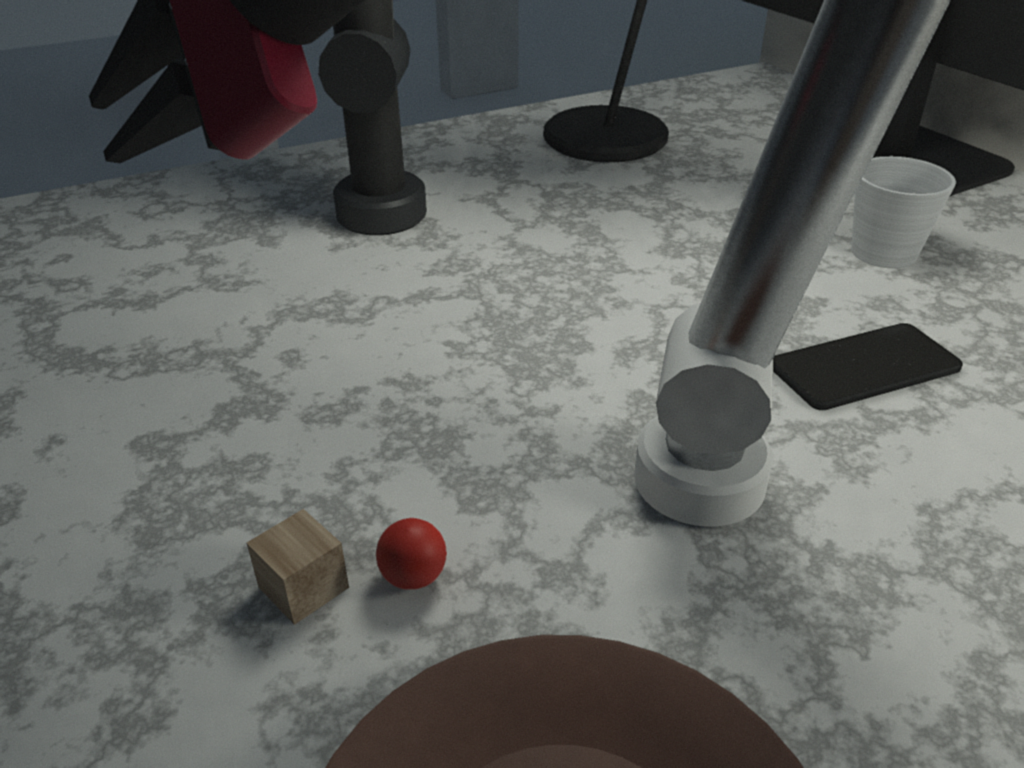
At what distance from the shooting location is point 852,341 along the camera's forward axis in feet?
2.372

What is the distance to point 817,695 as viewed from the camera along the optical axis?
18.56 inches

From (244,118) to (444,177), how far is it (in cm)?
56.6

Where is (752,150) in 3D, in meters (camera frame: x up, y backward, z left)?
(0.280, -1.063, -0.288)

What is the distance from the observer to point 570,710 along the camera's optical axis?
455 mm

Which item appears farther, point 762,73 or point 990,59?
point 762,73

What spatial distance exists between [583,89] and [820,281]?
3.037 meters

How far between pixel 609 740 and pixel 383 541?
166mm

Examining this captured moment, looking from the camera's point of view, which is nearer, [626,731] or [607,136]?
[626,731]

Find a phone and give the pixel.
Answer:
[864,365]

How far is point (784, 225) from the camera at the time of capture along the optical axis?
454 millimetres

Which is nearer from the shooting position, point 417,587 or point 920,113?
point 417,587

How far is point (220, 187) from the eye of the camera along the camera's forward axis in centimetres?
98.9

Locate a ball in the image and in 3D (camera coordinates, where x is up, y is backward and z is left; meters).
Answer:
(411,553), at (-0.096, -0.505, 0.057)

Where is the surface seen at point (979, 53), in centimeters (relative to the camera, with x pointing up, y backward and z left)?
(34.0, -91.4, -48.2)

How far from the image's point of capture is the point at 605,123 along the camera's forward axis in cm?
107.7

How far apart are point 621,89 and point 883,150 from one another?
1.016 feet

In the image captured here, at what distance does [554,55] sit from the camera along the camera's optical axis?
157.87 inches

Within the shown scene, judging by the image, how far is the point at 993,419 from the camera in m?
0.655
